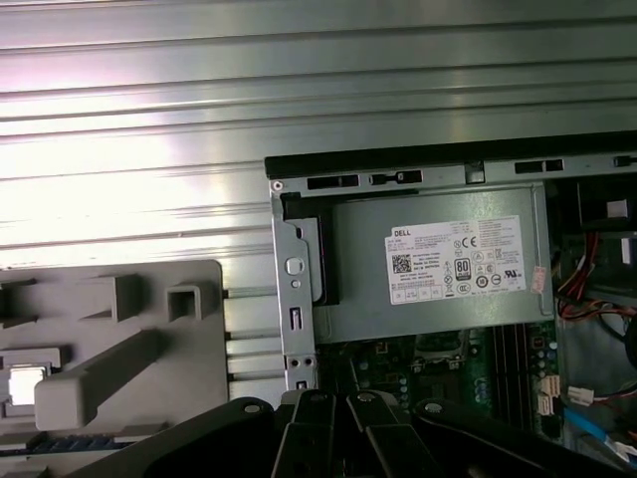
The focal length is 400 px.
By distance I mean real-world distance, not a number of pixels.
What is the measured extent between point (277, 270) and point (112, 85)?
0.289 metres

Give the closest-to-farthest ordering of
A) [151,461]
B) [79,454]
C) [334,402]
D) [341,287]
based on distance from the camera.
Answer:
[151,461], [334,402], [341,287], [79,454]

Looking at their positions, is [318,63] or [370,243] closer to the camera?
[370,243]

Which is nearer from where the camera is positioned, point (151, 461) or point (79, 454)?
point (151, 461)

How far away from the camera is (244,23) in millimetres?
369

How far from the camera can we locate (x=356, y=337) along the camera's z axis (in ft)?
0.715

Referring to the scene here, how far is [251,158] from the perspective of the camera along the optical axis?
1.218 feet

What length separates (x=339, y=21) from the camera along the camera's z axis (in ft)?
1.219

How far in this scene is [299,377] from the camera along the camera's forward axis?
201 mm

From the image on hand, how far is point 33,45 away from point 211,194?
0.217 meters

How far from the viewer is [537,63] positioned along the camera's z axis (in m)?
0.378

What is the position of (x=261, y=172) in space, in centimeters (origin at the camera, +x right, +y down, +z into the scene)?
(-5.2, -7.0, 37.2)

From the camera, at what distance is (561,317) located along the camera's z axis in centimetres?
35.2

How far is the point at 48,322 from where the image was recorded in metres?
0.360

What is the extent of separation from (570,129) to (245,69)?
320 mm

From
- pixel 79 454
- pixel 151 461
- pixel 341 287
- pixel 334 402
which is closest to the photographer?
pixel 151 461

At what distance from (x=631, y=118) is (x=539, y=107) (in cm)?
9.2

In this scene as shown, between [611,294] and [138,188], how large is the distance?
421 millimetres

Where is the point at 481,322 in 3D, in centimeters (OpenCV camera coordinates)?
(9.3, 4.3, 22.1)

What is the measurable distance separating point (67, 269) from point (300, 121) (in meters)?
0.257

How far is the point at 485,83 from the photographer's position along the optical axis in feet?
1.236

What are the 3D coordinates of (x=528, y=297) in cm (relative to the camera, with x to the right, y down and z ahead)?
(12.0, 2.9, 22.2)
